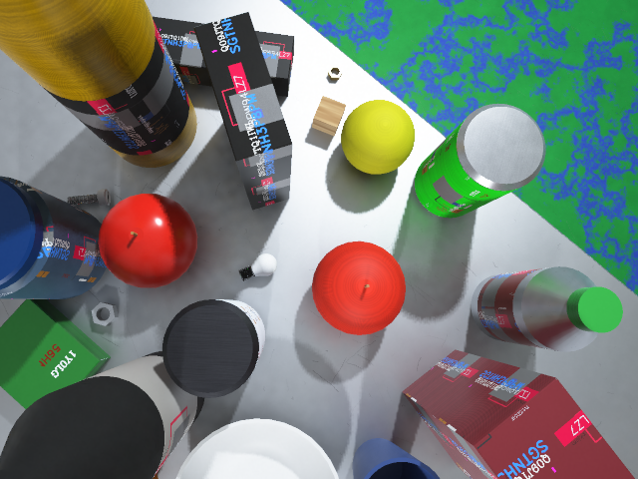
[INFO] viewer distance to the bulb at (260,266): 431 millimetres.
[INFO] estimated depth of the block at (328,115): 449 millimetres.
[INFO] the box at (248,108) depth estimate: 301 millimetres.
